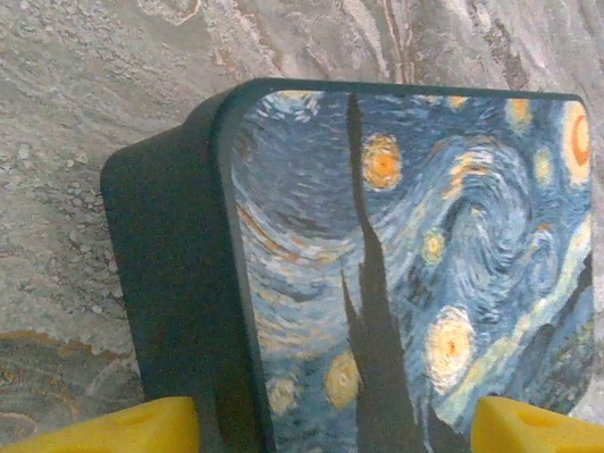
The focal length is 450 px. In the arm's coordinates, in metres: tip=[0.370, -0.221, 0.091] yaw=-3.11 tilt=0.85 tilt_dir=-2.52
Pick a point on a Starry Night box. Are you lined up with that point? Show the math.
Starry Night box: pixel (353, 260)
Going straight down, the gripper lands at: (332, 422)
Offset right in the picture ≈ 0.005 m
Offset up in the picture ≈ 0.034 m
Picture right, in the arm's axes = (cos(yaw), sin(yaw)) = (cos(-3.11), sin(-3.11)) = (-1.000, -0.032)
Picture up, in the arm's axes = (-sin(yaw), cos(yaw)) = (0.032, -1.000)
Move = offset right × picture right + offset up × picture up = 0.005 × (-1.000, -0.032) + 0.034 × (0.032, -1.000) = (-0.004, -0.034) m
New position = tip + move = (0.370, -0.221) + (-0.004, -0.034) = (0.366, -0.255) m
Distance to move = √((-0.004)² + (-0.034)²) = 0.034 m
Lined up (within 0.02 m)? 0.034 ≥ 0.02, so no
